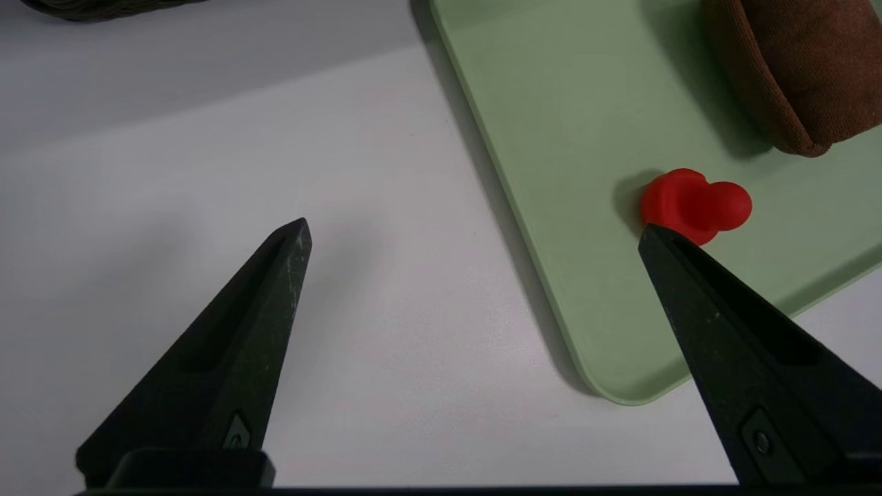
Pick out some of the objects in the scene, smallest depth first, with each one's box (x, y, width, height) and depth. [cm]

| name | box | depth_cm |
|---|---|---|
| brown cloth | [702, 0, 180, 157] | 23.9 |
| red toy | [641, 168, 111, 77] | 24.0 |
| green tray | [433, 0, 449, 405] | 26.0 |

